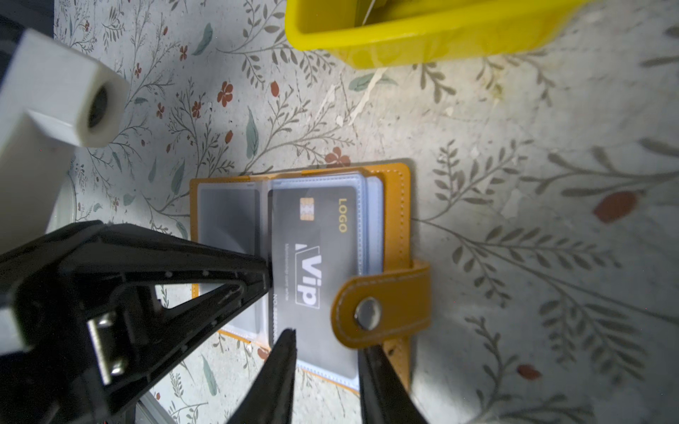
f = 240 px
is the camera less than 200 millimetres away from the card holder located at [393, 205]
Yes.
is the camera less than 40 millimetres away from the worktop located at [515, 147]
No.
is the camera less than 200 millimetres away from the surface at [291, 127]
Yes.
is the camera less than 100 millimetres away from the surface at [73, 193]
No.
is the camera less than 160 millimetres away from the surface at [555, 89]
Yes.
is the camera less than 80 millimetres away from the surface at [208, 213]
No.
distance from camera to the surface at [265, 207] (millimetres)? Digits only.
139
